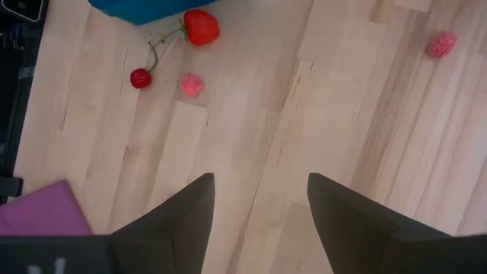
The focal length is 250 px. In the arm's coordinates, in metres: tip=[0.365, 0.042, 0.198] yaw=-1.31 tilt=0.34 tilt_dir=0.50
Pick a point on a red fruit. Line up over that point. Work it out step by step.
Red fruit: pixel (200, 21)
Going straight down, the gripper lands at: (264, 147)
Gap right in the picture ≈ -0.075 m
Gap up in the picture ≈ 0.146 m
Picture right, in the arm's axes = (cos(yaw), sin(yaw)) = (cos(-1.31), sin(-1.31)) = (0.258, -0.966)
Picture up, in the arm's axes = (-sin(yaw), cos(yaw)) = (0.966, 0.258)
Move = gap right · picture right + gap up · picture up = -0.075 · (0.258, -0.966) + 0.146 · (0.966, 0.258) = (0.122, 0.110) m
Target = tip + move = (0.365, 0.042) + (0.122, 0.110) = (0.487, 0.152) m
Distance to move = √(0.122² + 0.110²) = 0.164 m
Lined up to begin with (within 0.02 m)? 0.164 ≥ 0.02, so no
